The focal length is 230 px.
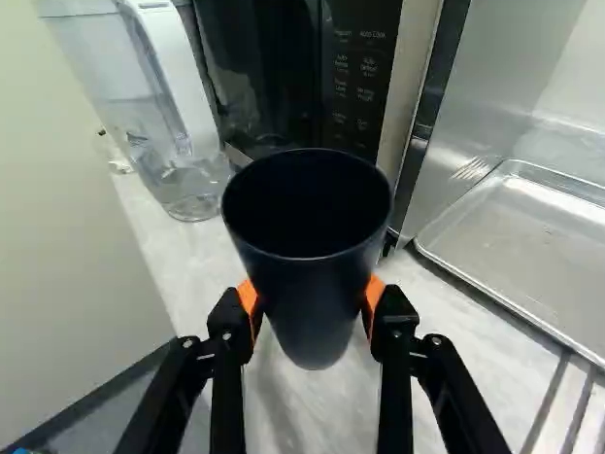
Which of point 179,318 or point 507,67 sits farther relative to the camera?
point 179,318

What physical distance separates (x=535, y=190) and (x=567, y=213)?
0.201 feet

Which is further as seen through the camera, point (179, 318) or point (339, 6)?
point (179, 318)

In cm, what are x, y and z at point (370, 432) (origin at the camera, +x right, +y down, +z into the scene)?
(4.9, 14.9, 15.6)

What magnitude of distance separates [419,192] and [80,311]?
1032 millimetres

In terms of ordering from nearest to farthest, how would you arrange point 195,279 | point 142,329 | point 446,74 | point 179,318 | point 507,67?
1. point 446,74
2. point 507,67
3. point 179,318
4. point 195,279
5. point 142,329

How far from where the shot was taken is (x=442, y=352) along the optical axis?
0.345 ft

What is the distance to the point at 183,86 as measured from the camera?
8.02 inches

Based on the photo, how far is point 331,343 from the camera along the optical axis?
138mm

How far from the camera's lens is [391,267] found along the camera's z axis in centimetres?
25.8

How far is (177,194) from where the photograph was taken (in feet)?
1.038

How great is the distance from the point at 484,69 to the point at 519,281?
0.675ft

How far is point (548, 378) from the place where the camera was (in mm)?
164

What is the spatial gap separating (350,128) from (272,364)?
0.690 ft

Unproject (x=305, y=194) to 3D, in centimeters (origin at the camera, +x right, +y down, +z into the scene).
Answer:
(0.2, -1.9, 13.9)

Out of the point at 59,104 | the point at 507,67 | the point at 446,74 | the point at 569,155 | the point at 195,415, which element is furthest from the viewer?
the point at 195,415

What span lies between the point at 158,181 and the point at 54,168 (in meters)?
0.466

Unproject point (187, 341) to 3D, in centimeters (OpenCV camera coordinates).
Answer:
(-6.0, 6.0, 11.8)

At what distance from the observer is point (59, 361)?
764mm

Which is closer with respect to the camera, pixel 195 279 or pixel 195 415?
pixel 195 279

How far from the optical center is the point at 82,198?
0.601 meters

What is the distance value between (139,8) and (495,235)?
415mm

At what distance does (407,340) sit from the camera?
116 millimetres
